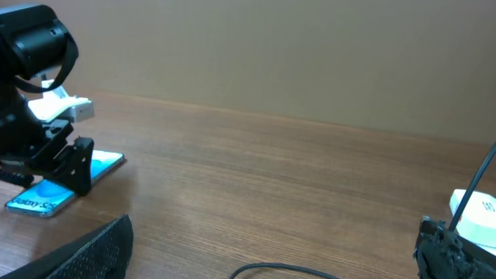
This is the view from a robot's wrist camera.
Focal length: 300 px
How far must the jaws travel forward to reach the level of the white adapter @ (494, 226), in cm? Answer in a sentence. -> The white adapter @ (494, 226) is 15.0 centimeters ahead.
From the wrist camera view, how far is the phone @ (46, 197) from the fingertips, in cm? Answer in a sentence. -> I estimate 40.4 centimeters.
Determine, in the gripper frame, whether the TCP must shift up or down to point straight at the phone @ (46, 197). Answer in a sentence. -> You'd move down.
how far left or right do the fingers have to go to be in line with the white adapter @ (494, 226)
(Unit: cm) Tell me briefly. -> Roughly 21.6 centimeters right.
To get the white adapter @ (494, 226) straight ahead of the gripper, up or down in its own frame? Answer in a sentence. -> Move down.
